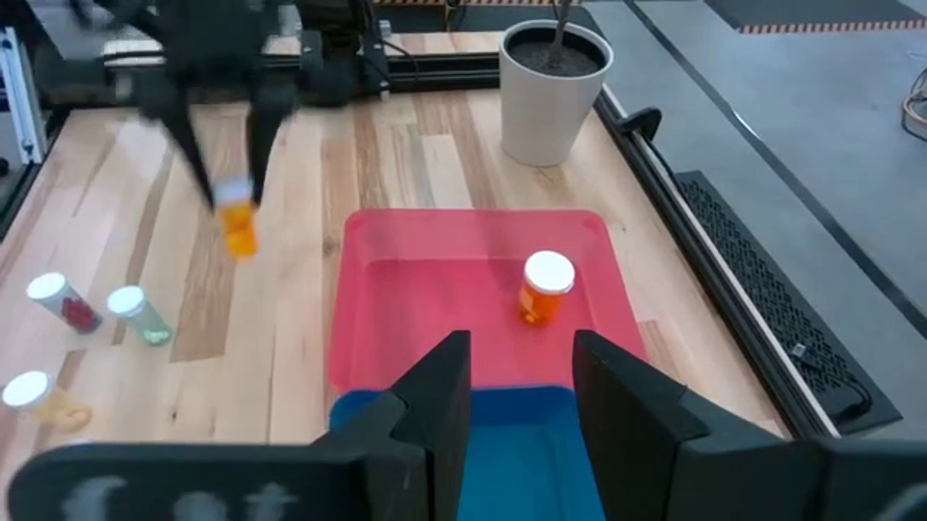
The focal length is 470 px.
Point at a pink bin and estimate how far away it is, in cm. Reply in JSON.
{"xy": [432, 261], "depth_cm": 52.9}
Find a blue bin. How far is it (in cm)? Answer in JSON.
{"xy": [529, 482], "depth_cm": 37.8}
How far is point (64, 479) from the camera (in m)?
0.04
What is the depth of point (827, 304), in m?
1.75
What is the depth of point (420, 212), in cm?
48.8
